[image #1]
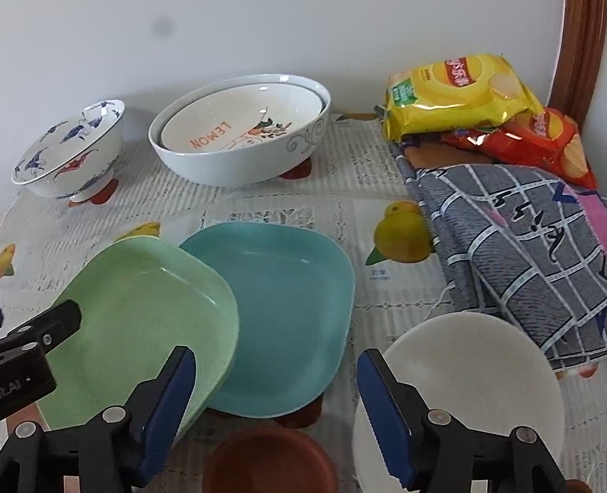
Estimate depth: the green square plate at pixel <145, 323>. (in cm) Around 18.4 centimetres
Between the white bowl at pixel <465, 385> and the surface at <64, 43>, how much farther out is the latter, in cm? Around 13.6 centimetres
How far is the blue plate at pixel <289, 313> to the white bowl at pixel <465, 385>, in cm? Around 12.9 centimetres
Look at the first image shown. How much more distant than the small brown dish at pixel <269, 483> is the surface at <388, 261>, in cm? Around 11.4 centimetres
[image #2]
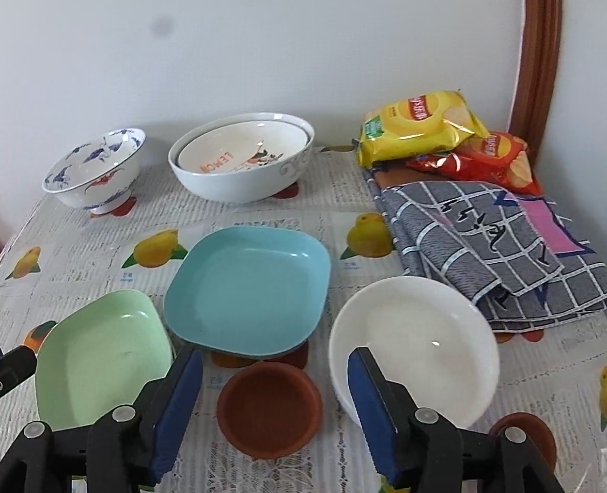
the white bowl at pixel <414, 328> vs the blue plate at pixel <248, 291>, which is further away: The blue plate
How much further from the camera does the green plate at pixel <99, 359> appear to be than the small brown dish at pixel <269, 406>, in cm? Around 3.2 centimetres
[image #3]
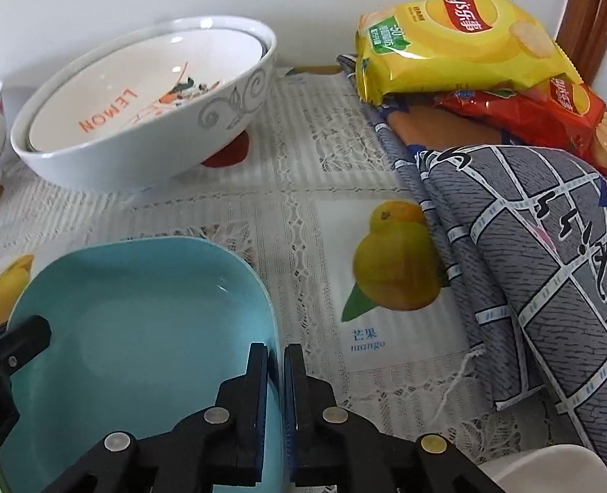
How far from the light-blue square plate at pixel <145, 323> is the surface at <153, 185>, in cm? Around 9.4 centimetres
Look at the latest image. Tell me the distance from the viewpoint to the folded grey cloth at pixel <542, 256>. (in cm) Around 10.6 centimetres
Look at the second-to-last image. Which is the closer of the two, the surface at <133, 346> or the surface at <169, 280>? The surface at <133, 346>
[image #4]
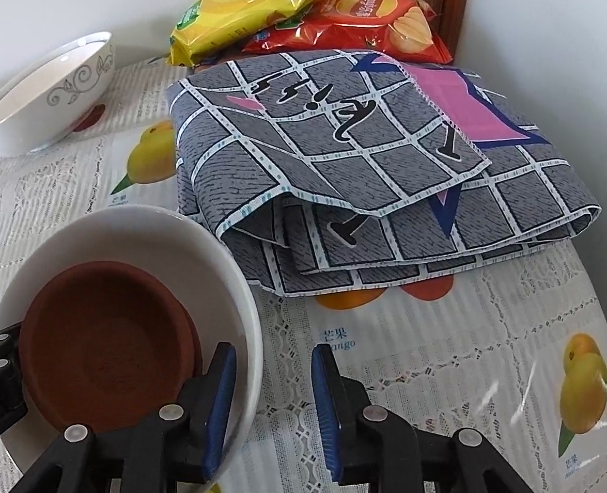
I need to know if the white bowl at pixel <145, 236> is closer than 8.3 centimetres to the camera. No
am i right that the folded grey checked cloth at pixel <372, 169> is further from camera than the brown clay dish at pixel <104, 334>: Yes
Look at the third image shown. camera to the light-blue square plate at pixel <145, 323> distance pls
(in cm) Around 14.2 centimetres
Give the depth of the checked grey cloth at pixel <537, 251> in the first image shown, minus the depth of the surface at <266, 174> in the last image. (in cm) 9.9 centimetres
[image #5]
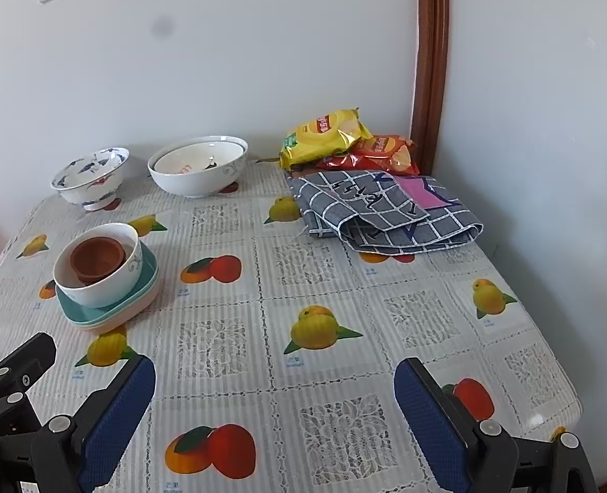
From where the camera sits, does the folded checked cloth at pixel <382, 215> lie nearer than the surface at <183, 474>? No
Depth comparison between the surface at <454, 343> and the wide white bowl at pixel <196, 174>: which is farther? The wide white bowl at pixel <196, 174>
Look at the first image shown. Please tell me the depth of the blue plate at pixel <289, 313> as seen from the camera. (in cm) Around 22.3 centimetres
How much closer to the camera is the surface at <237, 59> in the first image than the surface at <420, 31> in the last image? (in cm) 22.1 centimetres
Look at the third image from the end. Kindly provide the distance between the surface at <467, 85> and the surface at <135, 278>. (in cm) Around 25.9 centimetres
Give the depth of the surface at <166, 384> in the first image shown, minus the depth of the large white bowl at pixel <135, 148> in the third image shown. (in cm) -5.0 centimetres
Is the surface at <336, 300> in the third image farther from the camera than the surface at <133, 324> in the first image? No
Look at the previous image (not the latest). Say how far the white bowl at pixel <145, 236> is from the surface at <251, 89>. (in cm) Around 13.3 centimetres
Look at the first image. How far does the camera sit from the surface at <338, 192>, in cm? Around 30.6 centimetres
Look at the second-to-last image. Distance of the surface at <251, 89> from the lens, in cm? Around 19.7 centimetres
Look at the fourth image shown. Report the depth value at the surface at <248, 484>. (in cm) Around 11.1 centimetres
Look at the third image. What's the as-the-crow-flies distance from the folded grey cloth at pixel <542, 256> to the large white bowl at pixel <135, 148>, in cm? Around 18.9 centimetres
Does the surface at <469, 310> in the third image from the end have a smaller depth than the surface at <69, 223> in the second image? Yes
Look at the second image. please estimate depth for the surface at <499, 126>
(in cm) Around 52.5 centimetres
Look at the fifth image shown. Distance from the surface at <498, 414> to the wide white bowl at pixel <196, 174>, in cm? Around 53.9 centimetres
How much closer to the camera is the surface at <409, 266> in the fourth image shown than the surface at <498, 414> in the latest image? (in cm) 9.1 centimetres
